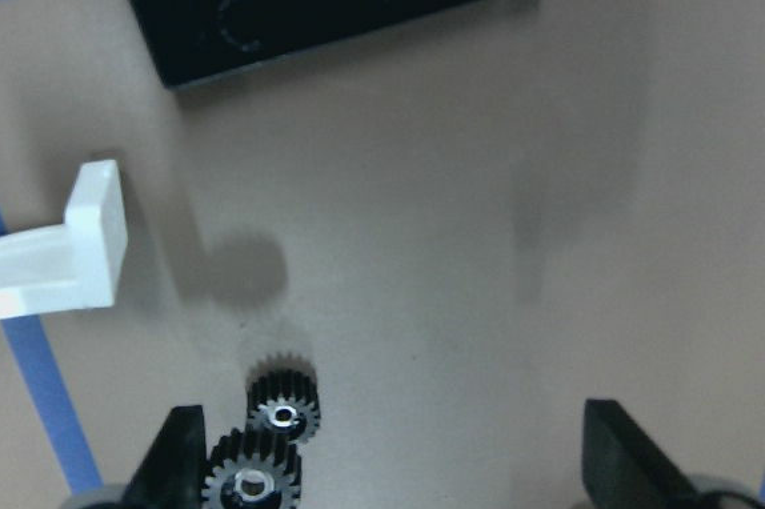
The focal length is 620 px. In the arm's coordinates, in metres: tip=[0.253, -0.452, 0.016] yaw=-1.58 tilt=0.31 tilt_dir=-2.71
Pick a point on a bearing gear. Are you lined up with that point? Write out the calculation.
Bearing gear: at (267, 453)
Spot straight below the gripper: (371, 352)
Offset right in the image ≈ -0.033 m
Offset up in the image ≈ -0.012 m
Image right, in the arm's axes = (cos(yaw), sin(yaw)) = (cos(-1.58), sin(-1.58)) = (-0.009, -1.000)
Image up, in the arm's axes = (-sin(yaw), cos(yaw)) = (1.000, -0.009)
Move = offset right · image right + offset up · image up = -0.033 · (-0.009, -1.000) + (-0.012) · (1.000, -0.009) = (-0.012, 0.033) m
Target = tip + move = (0.253, -0.452) + (-0.012, 0.033) = (0.241, -0.419) m
Distance to move = √((-0.012)² + 0.033²) = 0.035 m
Lined up (within 0.02 m)? 0.035 ≥ 0.02, so no
